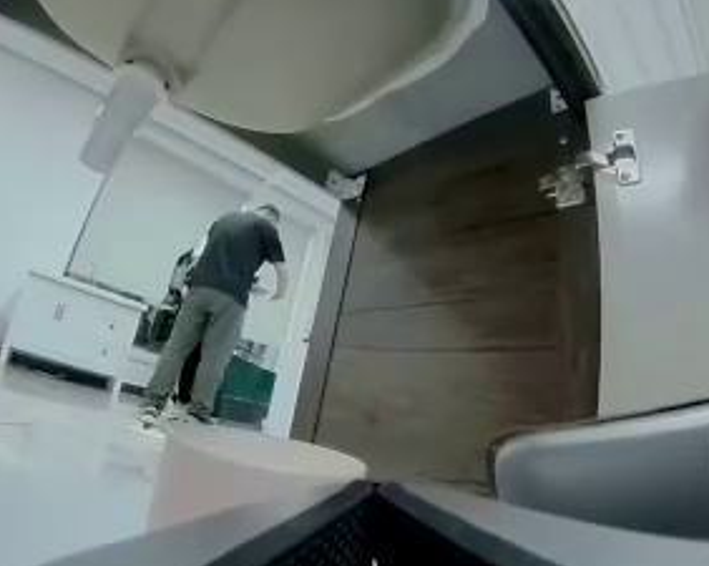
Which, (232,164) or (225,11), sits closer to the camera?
(225,11)

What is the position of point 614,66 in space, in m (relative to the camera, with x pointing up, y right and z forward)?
(1.602, 1.886, 2.256)

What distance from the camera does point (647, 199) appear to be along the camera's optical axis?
0.899ft

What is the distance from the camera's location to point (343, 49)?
337 millimetres

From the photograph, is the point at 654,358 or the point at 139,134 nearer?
the point at 654,358

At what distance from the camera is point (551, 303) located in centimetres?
33.4

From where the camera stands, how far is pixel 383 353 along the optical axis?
0.479m

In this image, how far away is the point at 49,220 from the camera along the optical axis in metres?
2.946

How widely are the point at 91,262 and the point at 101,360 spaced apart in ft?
3.492

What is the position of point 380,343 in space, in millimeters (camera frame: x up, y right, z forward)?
(-78, 34, 487)

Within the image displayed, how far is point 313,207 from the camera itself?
4802 millimetres

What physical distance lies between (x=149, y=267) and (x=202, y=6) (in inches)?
152.29

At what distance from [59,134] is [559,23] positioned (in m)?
4.248

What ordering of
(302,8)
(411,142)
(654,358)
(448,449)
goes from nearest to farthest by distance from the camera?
(654,358)
(302,8)
(448,449)
(411,142)

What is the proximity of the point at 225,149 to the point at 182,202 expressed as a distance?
75.0cm

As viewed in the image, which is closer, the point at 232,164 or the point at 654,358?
the point at 654,358

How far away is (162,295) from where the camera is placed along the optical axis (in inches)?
144.01

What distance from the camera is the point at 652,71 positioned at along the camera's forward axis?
216.8 cm

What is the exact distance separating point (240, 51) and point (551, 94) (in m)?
0.364

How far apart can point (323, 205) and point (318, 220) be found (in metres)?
0.290

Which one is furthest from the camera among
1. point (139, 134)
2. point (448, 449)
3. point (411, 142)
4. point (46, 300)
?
point (139, 134)

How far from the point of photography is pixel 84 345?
2.627 metres

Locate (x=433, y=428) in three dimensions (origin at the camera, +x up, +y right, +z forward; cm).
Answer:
(-15.4, 8.4, 38.1)
